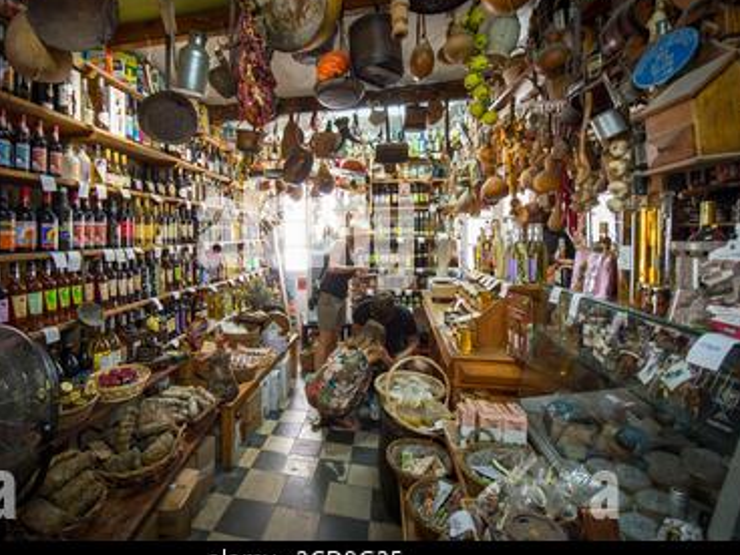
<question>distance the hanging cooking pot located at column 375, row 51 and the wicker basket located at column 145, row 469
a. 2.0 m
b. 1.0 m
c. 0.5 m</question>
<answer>a</answer>
